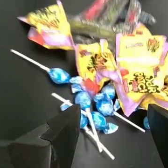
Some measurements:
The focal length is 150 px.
What about the lollipops near (83, 99), within 7 cm of the jaw tips? -> no
